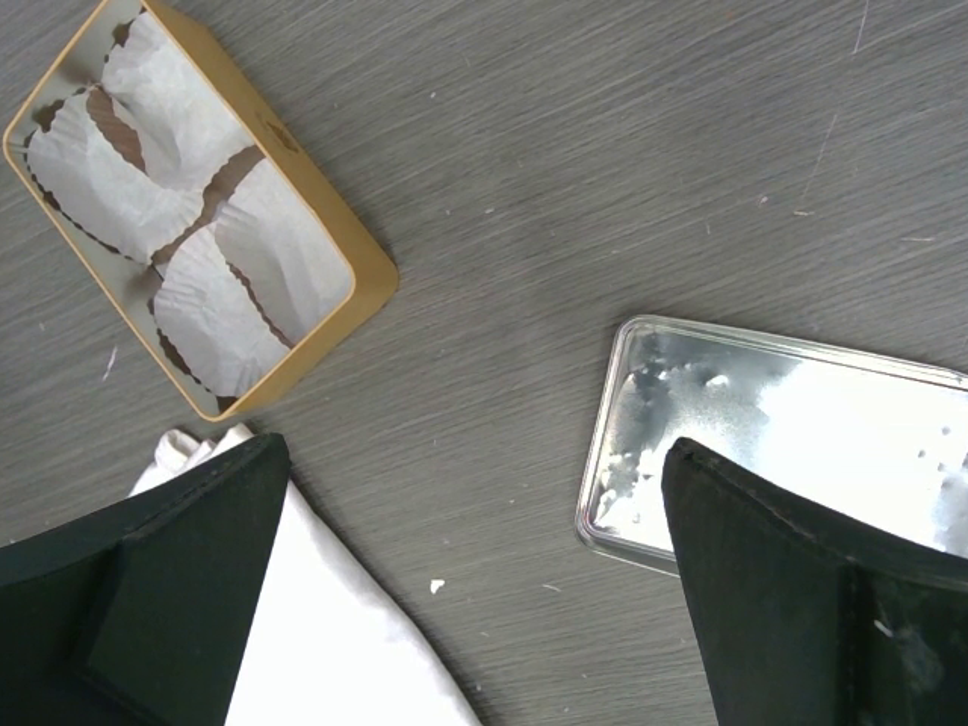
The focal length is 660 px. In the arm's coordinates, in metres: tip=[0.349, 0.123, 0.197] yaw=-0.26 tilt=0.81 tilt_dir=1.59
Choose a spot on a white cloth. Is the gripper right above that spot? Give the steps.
White cloth: pixel (341, 666)
Spot straight below the gripper: (580, 371)
Offset right in the picture ≈ -0.130 m
Offset up in the picture ≈ -0.168 m
Picture right, in the arm's axes = (cos(yaw), sin(yaw)) = (cos(-0.26), sin(-0.26)) = (0.966, -0.257)
Picture up, in the arm's axes = (-sin(yaw), cos(yaw)) = (0.257, 0.966)
Move = offset right * picture right + offset up * picture up = -0.130 * (0.966, -0.257) + (-0.168) * (0.257, 0.966) = (-0.169, -0.129) m
Target = tip + move = (0.349, 0.123) + (-0.169, -0.129) = (0.180, -0.006) m
Distance to move = sqrt((-0.169)^2 + (-0.129)^2) = 0.213 m
Lined up (within 0.02 m)? 0.213 >= 0.02, so no
